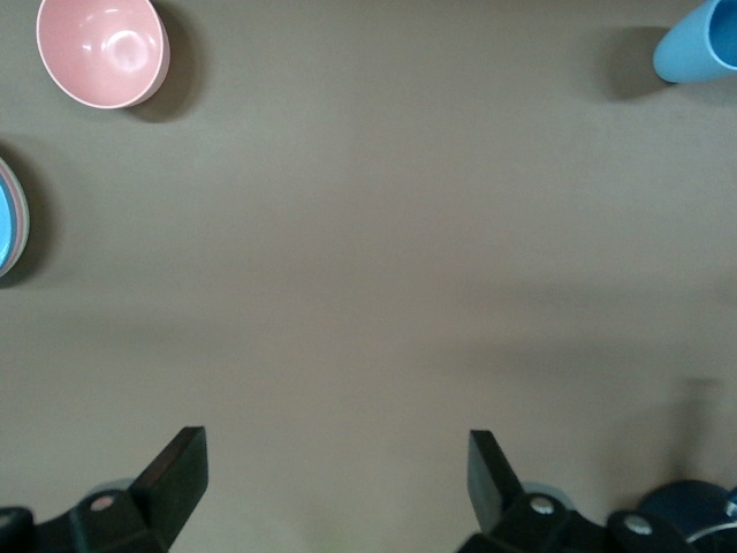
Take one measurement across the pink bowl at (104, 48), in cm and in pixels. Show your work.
Actual size ≈ 13.6 cm
Edge pixels: (40, 54), (168, 54)
Apparent size = 168 − 40 = 128 px
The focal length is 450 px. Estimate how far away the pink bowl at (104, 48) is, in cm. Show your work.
Depth = focal length × actual size ÷ apparent size = 450 × 13.6 ÷ 128 = 47.8 cm
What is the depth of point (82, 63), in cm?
49.8
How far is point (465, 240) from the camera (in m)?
0.546
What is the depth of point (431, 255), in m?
0.552
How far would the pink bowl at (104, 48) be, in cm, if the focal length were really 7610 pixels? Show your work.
Depth = focal length × actual size ÷ apparent size = 7610 × 13.6 ÷ 128 = 808.6 cm
